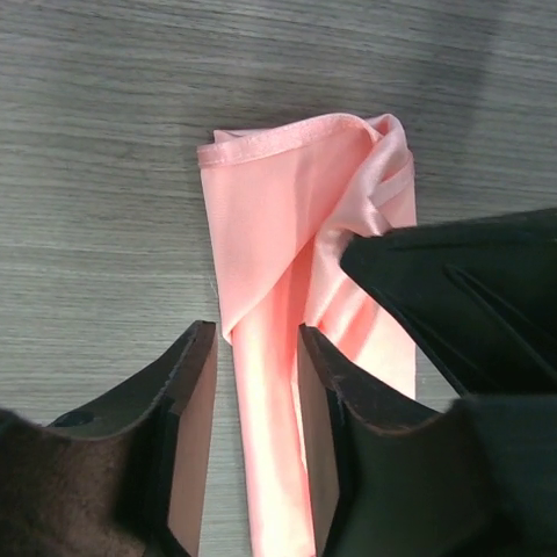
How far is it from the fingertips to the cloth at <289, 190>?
61 mm

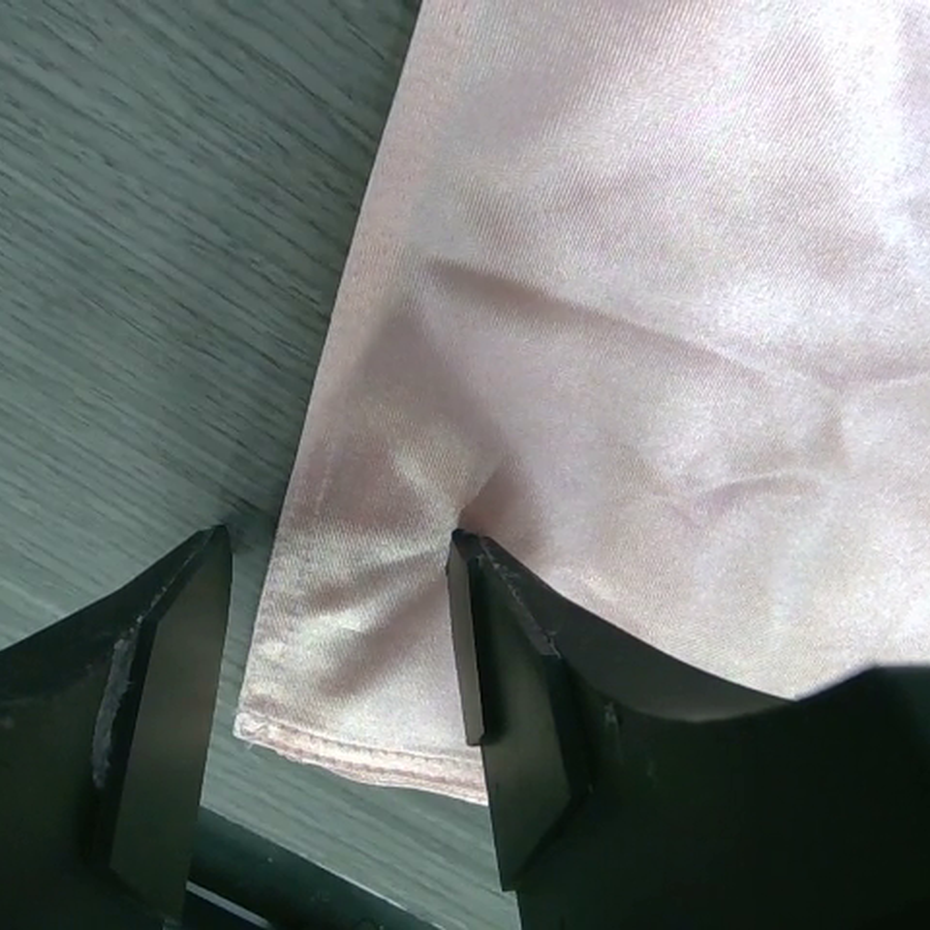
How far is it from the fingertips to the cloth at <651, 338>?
70 mm

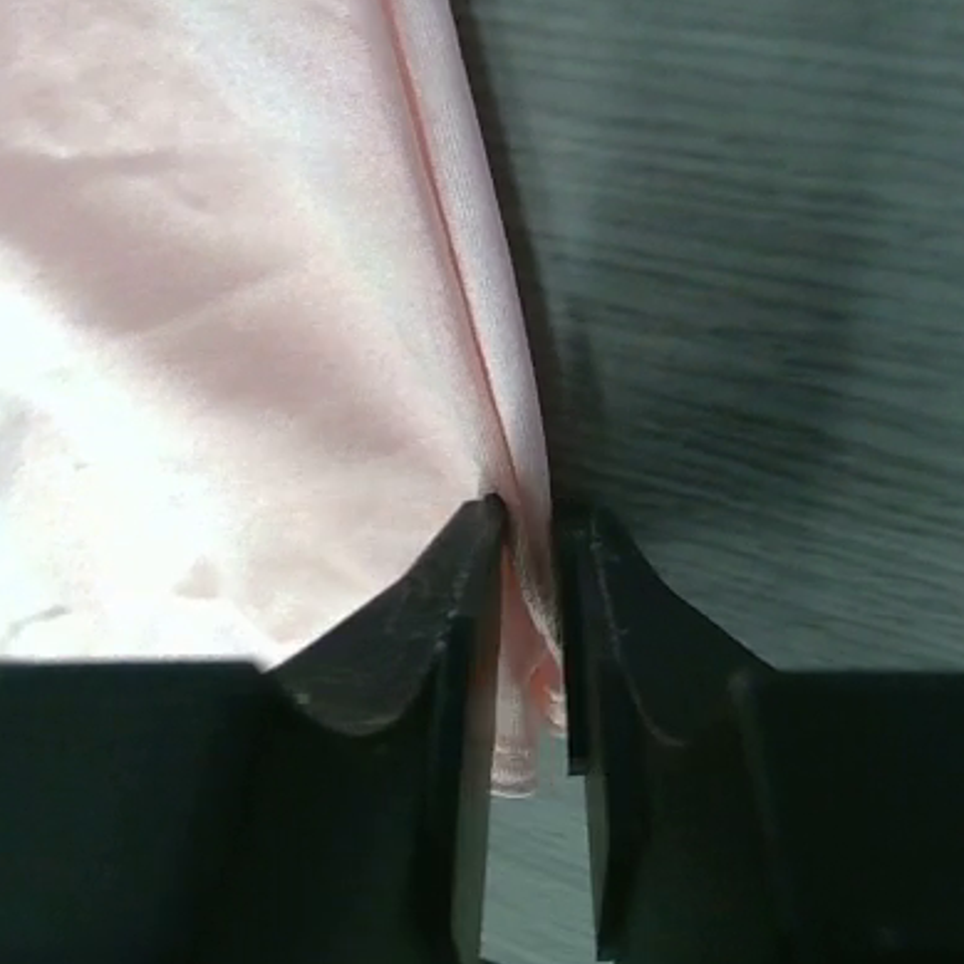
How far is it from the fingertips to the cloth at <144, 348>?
75 mm

